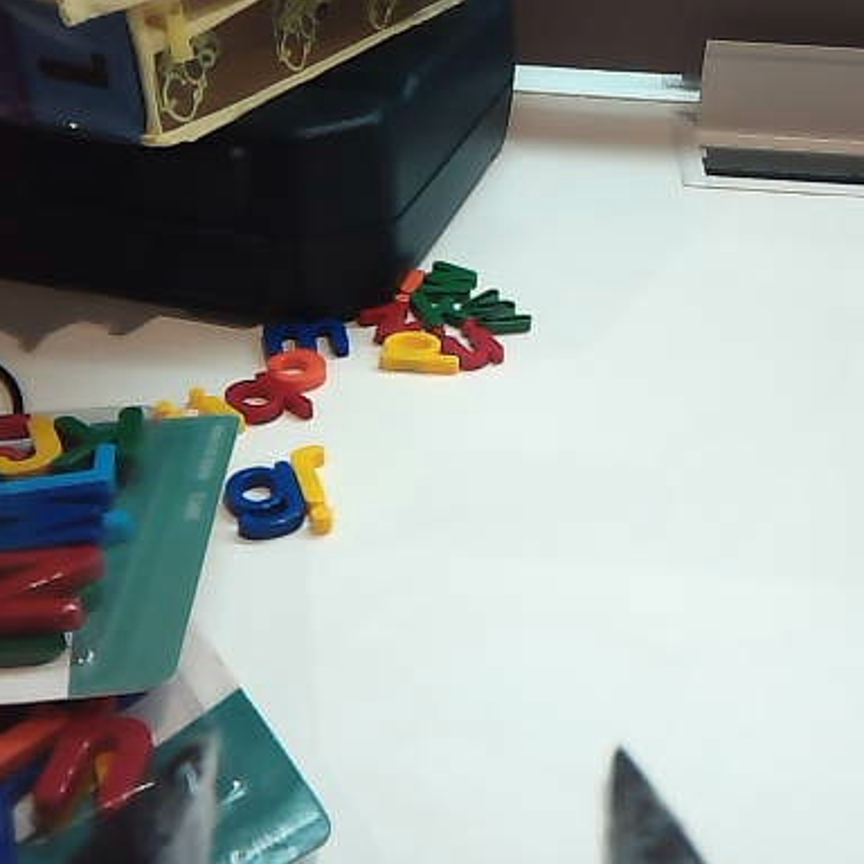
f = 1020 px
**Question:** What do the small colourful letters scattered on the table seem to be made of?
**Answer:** They seem to be made of plastic.

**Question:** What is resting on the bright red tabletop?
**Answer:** The tabletop is actually white, and it has colourful letters, packages and a dark case on it.

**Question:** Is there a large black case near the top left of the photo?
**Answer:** Yes, a large black case is near the top left.

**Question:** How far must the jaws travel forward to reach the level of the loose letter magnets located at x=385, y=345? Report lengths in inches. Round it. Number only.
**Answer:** 12

